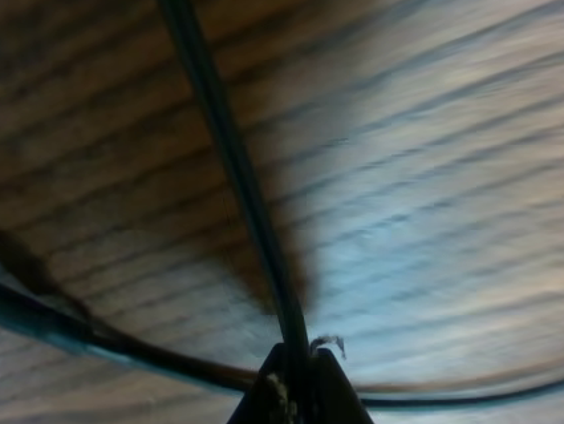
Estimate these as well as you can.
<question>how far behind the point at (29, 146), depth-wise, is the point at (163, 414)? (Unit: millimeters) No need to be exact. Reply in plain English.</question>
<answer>The camera's distance to the point at (163, 414) is greater than its distance to the point at (29, 146) by 44 mm.</answer>
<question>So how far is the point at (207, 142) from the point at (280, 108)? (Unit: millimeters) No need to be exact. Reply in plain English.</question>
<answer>Measured in 3D, the distance from the point at (207, 142) to the point at (280, 108) is 14 mm.</answer>
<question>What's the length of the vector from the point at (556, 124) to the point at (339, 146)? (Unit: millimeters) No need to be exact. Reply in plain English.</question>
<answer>As the crow flies, the point at (556, 124) to the point at (339, 146) is 41 mm.</answer>
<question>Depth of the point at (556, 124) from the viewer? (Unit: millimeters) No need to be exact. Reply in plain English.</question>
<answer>The camera depth at the point at (556, 124) is 77 mm.</answer>
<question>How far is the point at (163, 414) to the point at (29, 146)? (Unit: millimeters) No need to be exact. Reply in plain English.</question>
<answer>The distance separating the point at (163, 414) and the point at (29, 146) is roughly 81 mm.</answer>
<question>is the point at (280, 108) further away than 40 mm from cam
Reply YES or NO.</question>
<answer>YES.</answer>
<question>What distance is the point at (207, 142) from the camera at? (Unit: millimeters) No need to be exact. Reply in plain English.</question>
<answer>From the lens, the point at (207, 142) is about 77 mm away.</answer>
